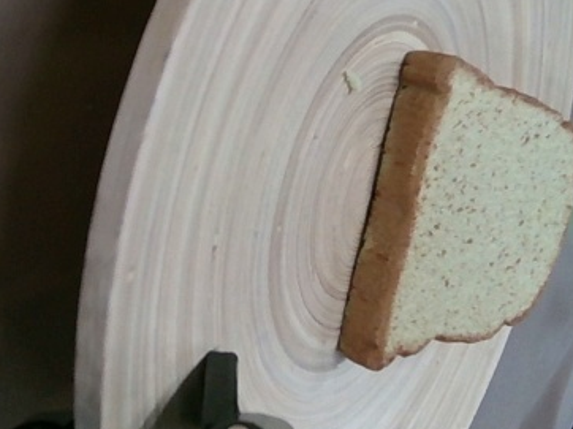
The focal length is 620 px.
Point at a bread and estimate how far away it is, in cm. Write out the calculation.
Pixel: (475, 181)
Edges: (439, 339), (498, 87)
Size in the image = √((498 - 439)² + (339 - 87)²) = 259 px
True size ≈ 10.4 cm
Distance from the camera = focal length · true size / size in the image = 620 · 10.4 / 259 = 24.9 cm
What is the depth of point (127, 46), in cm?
14.9
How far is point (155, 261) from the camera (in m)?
0.115
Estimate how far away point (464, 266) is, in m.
0.250
